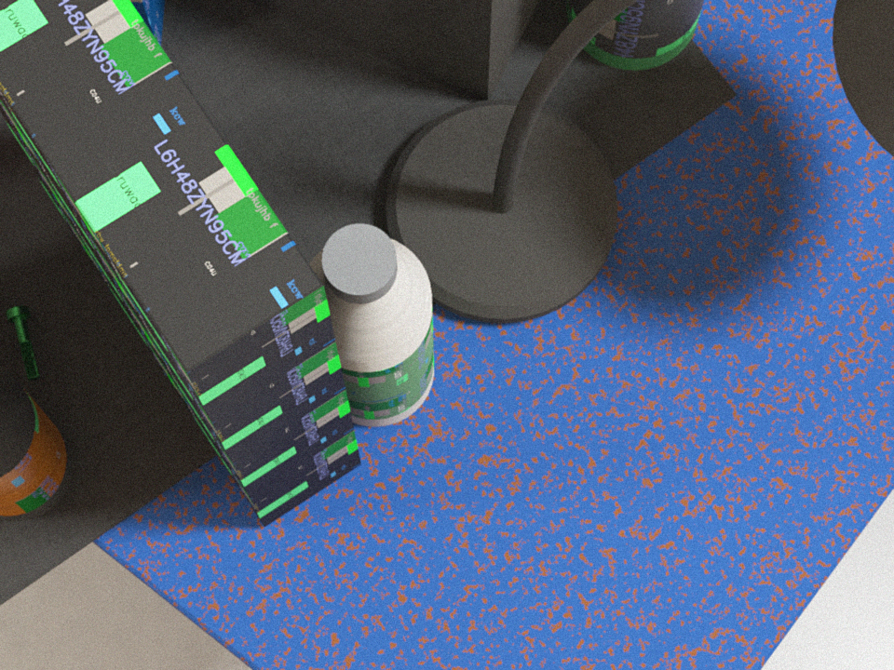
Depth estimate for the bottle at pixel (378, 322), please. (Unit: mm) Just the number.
857
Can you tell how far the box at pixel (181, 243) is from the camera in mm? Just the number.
706
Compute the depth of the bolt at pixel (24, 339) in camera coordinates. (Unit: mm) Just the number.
998
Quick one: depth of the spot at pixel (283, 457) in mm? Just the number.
882
